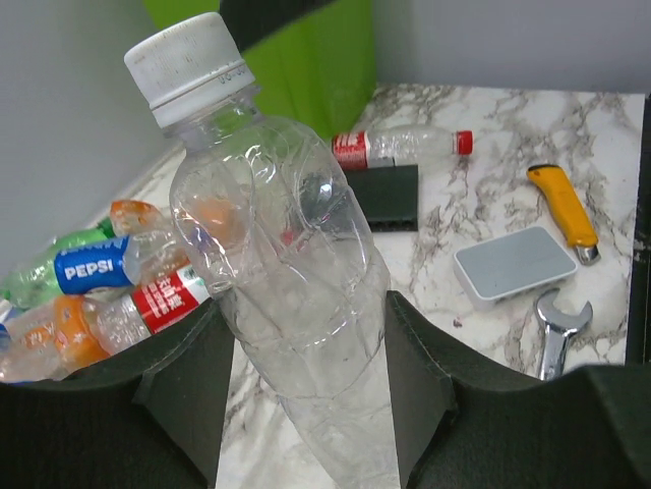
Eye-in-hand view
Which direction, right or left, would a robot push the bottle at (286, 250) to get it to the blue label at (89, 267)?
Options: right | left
left
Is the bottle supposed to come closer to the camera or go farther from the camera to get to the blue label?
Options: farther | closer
farther
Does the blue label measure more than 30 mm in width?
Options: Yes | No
Yes
